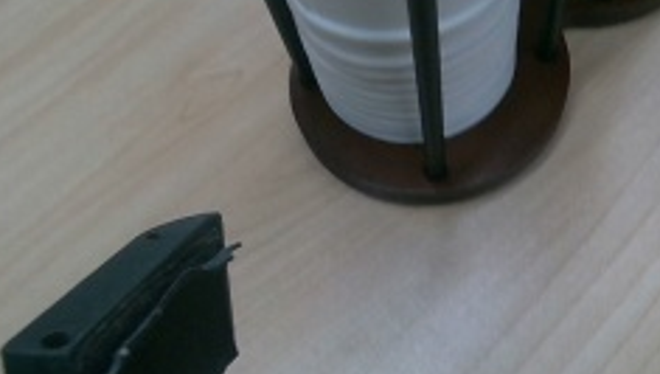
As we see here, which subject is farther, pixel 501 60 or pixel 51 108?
pixel 51 108

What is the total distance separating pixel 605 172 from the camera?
20.7cm

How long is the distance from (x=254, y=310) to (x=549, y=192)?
4.38 inches

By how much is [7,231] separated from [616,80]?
0.240 meters

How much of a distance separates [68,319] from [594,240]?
174 millimetres

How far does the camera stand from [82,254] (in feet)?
0.783

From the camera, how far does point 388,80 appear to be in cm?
18.6

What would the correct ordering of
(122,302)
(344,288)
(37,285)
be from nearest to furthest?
(122,302)
(344,288)
(37,285)

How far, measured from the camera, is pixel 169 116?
259 mm

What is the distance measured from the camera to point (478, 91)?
20.0cm

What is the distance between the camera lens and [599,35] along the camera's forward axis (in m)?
0.233

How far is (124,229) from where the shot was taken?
0.787 ft

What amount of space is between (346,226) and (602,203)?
0.091 meters

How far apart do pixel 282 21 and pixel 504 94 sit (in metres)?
0.081

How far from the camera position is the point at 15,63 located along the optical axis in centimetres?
28.9

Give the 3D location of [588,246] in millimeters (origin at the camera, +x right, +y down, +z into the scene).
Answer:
(88, 20, 197)

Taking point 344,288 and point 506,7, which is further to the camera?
point 344,288

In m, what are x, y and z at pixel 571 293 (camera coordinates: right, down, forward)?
(0.080, 0.035, 0.192)

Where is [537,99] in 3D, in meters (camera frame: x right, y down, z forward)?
(0.076, -0.032, 0.213)

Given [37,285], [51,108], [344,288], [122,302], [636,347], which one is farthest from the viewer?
[51,108]

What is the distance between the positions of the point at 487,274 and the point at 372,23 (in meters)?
0.091

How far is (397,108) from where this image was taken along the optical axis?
198mm

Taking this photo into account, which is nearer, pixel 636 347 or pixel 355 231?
pixel 636 347
